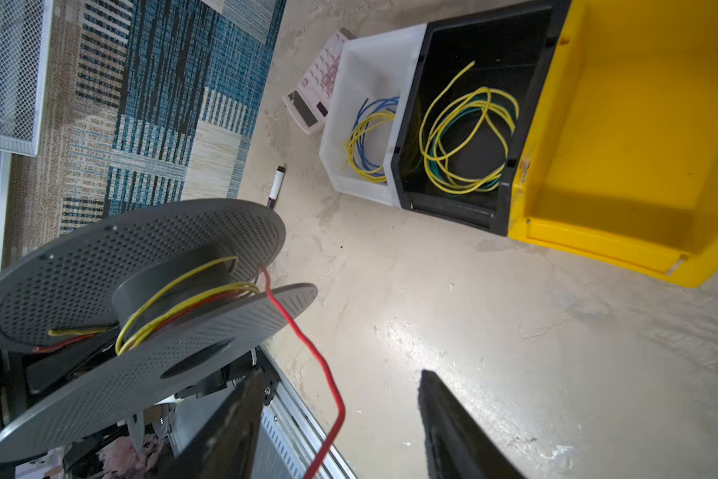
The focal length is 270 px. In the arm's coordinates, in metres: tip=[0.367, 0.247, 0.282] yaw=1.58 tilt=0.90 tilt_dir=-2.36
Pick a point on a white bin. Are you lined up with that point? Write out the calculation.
White bin: pixel (378, 60)
Spot straight below the gripper: (499, 310)
Error right in the picture ≈ -0.107 m
Error up in the picture ≈ 0.295 m
Picture right, in the arm's axes = (cos(yaw), sin(yaw)) = (cos(1.58), sin(1.58)) = (-0.009, 1.000)
Picture up, in the arm's axes = (-sin(yaw), cos(yaw)) = (-1.000, -0.009)
Move = error right · picture right + error up · picture up = -0.107 · (-0.009, 1.000) + 0.295 · (-1.000, -0.009) = (-0.294, -0.110) m
Target = tip + move = (0.367, 0.247) + (-0.294, -0.110) = (0.073, 0.137) m
Distance to move = √((-0.294)² + (-0.110)²) = 0.314 m
Lined up (within 0.02 m)? 0.314 ≥ 0.02, so no
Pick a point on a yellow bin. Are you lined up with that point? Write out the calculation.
Yellow bin: pixel (620, 185)
Spot straight below the gripper: (499, 310)
Error right in the picture ≈ 0.102 m
Error up in the picture ≈ 0.108 m
Picture right, in the arm's axes = (cos(yaw), sin(yaw)) = (cos(1.58), sin(1.58)) = (-0.009, 1.000)
Picture up, in the arm's axes = (-sin(yaw), cos(yaw)) = (-1.000, -0.009)
Move = error right · picture right + error up · picture up = 0.102 · (-0.009, 1.000) + 0.108 · (-1.000, -0.009) = (-0.109, 0.101) m
Target = tip + move = (0.367, 0.247) + (-0.109, 0.101) = (0.258, 0.348) m
Distance to move = √((-0.109)² + 0.101²) = 0.149 m
Lined up (within 0.02 m)? 0.149 ≥ 0.02, so no
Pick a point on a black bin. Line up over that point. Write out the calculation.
Black bin: pixel (508, 37)
Spot straight below the gripper: (499, 310)
Error right in the picture ≈ 0.037 m
Error up in the picture ≈ 0.239 m
Picture right, in the arm's axes = (cos(yaw), sin(yaw)) = (cos(1.58), sin(1.58)) = (-0.009, 1.000)
Picture up, in the arm's axes = (-sin(yaw), cos(yaw)) = (-1.000, -0.009)
Move = error right · picture right + error up · picture up = 0.037 · (-0.009, 1.000) + 0.239 · (-1.000, -0.009) = (-0.239, 0.035) m
Target = tip + move = (0.367, 0.247) + (-0.239, 0.035) = (0.128, 0.282) m
Distance to move = √((-0.239)² + 0.035²) = 0.242 m
Lined up already (within 0.02 m)? 0.242 ≥ 0.02, so no
